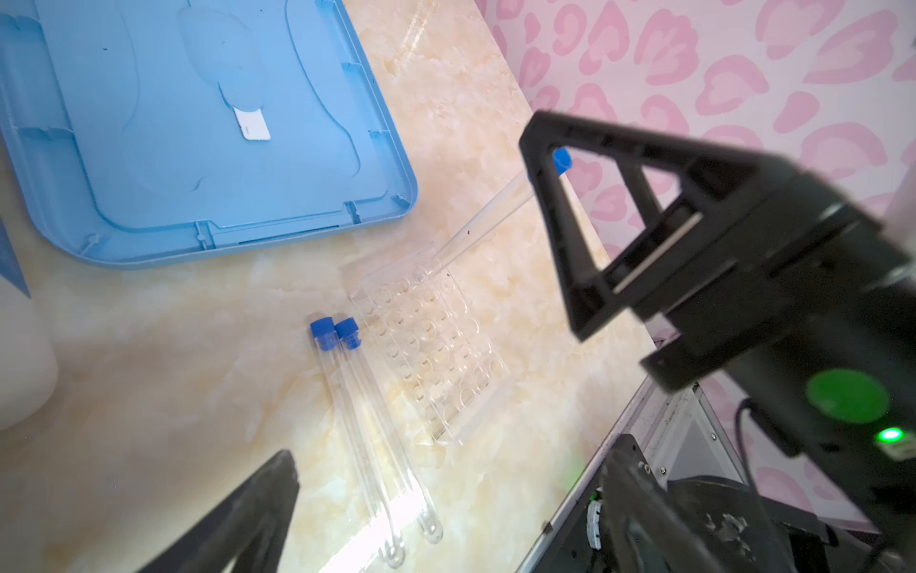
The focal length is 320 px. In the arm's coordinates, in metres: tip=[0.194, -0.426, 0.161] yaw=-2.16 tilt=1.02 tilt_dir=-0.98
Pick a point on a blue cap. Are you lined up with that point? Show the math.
Blue cap: at (348, 331)
Going straight down, the gripper lands at: (320, 458)
Error right in the image ≈ 0.005 m
Error up in the image ≈ 0.078 m
Image right, in the arm's axes = (cos(yaw), sin(yaw)) = (cos(-2.16), sin(-2.16)) = (-0.556, -0.831)
Image up, in the arm's axes = (-sin(yaw), cos(yaw)) = (0.831, -0.556)
Move = error right × image right + error up × image up = 0.005 × (-0.556, -0.831) + 0.078 × (0.831, -0.556) = (0.062, -0.048) m
Goal = tip + move = (0.194, -0.426) + (0.062, -0.048) = (0.256, -0.474) m
Distance to move = √(0.062² + (-0.048)²) = 0.078 m
Lined up (within 0.02 m)? 0.078 ≥ 0.02, so no
